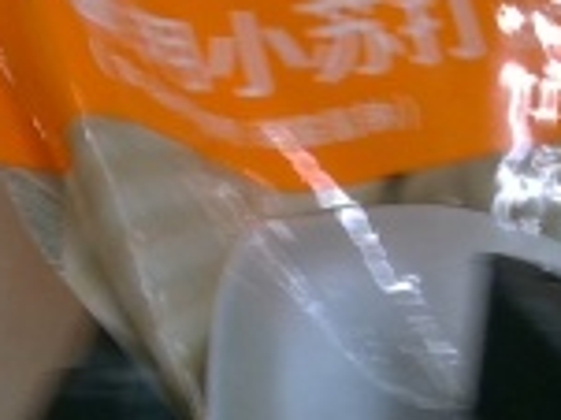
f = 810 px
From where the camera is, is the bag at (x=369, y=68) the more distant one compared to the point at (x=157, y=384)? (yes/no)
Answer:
yes
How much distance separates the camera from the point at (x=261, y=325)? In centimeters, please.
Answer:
approx. 9.4 centimeters
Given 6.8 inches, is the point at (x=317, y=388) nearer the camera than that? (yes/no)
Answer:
yes
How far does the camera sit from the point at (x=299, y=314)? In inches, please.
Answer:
approx. 3.8 inches
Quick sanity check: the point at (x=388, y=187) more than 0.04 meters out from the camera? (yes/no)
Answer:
yes
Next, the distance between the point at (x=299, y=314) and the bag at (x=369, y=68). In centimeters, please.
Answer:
approx. 3.2 centimeters
